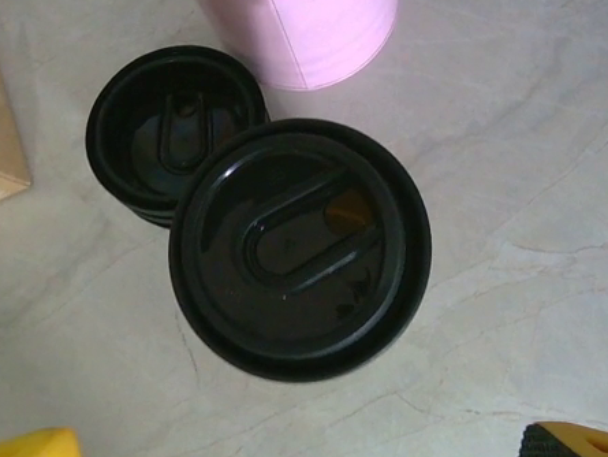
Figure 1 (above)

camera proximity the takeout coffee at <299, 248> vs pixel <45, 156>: The takeout coffee at <299, 248>.
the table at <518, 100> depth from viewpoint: 29 cm.
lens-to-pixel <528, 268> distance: 27 cm.
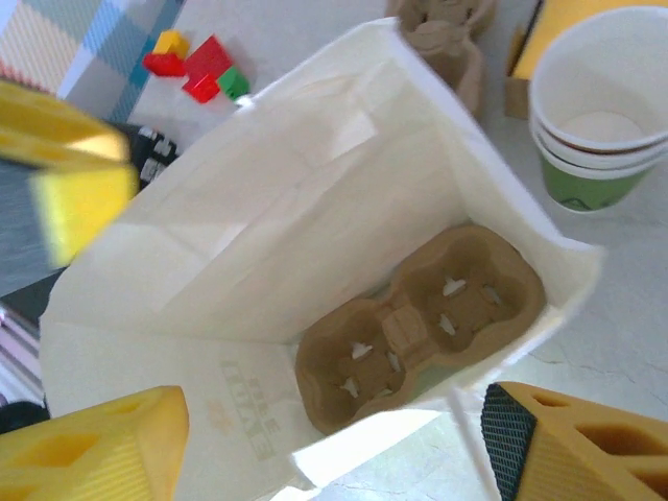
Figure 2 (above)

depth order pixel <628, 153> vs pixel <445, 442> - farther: Pixel <445, 442>.
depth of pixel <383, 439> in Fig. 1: 27 cm.
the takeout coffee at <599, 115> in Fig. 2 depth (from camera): 29 cm.
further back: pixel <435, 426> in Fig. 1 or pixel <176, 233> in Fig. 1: Pixel <435, 426> in Fig. 1.
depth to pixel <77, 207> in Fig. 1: 32 cm.
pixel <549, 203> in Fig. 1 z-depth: 28 cm.
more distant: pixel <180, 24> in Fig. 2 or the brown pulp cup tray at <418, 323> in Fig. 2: Pixel <180, 24> in Fig. 2.
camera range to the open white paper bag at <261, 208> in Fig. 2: 21 cm.
